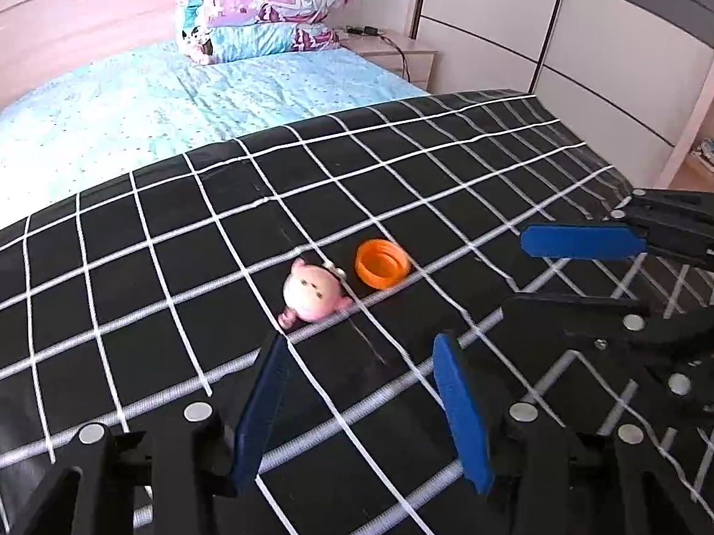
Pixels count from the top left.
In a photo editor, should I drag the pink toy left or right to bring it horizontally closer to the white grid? Left.
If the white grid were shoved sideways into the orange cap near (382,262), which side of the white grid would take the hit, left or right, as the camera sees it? Right.
